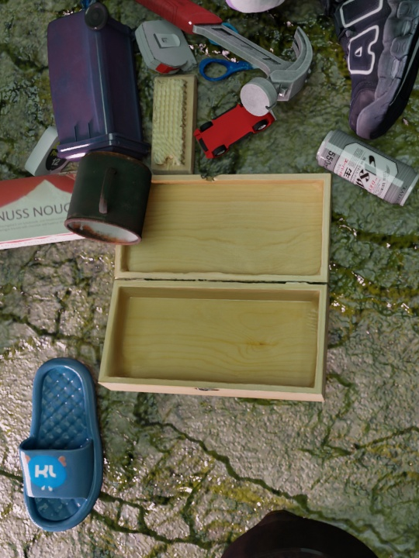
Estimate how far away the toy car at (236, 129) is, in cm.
81.2
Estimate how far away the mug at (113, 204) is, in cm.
76.7
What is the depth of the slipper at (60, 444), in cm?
86.0
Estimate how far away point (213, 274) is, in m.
0.76
